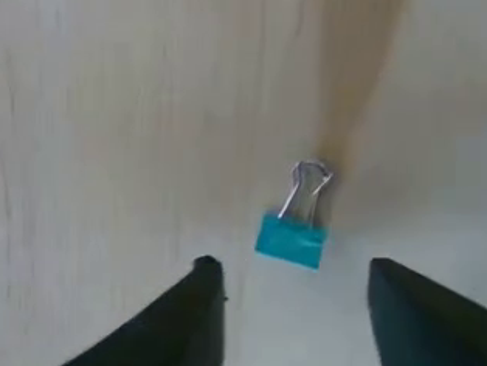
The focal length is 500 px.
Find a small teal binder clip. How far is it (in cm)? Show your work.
Pixel: (290, 238)
Endpoints: (286, 259), (314, 161)
Span in the image = √((314 − 286)² + (259 − 161)²) = 102 px
Real span ≈ 2.4 cm
Depth = focal length × real span ÷ span in the image = 500 × 2.4 ÷ 102 = 11.8 cm
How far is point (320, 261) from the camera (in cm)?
12.5
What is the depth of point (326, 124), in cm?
11.3
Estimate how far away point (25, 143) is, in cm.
11.7
